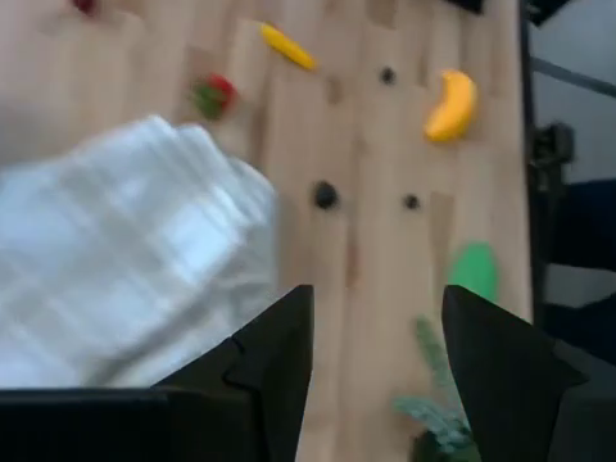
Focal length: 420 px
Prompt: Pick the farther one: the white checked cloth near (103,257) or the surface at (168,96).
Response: surface at (168,96)

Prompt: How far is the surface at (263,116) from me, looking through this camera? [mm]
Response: 417

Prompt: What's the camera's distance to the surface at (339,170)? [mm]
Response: 428

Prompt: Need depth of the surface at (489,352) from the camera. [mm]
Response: 76

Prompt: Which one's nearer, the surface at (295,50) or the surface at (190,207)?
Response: surface at (190,207)

